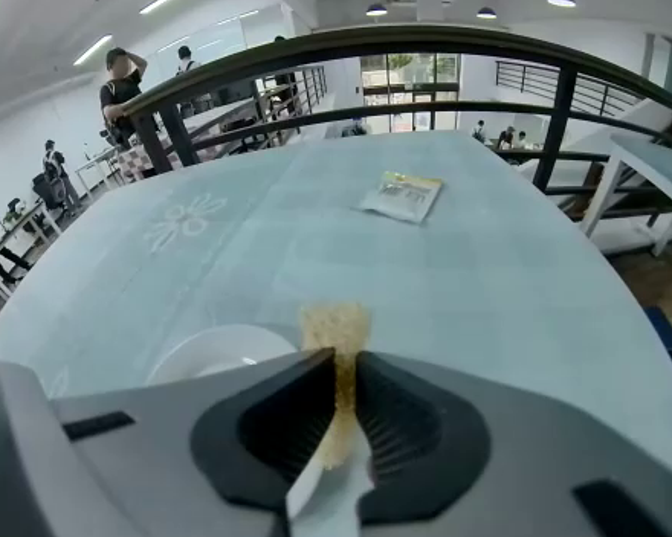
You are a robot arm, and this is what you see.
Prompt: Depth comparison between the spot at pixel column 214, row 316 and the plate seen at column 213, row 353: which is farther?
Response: The farther one is the spot at pixel column 214, row 316.

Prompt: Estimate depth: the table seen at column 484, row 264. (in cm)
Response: 19.6 centimeters or so.

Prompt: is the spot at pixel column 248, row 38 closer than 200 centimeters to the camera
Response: no

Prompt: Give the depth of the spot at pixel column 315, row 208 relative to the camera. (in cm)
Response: 30.5 centimeters from the camera.

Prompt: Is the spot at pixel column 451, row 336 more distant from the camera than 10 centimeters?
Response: yes

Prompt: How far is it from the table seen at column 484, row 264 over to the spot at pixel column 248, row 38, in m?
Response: My estimate is 5.264 meters.

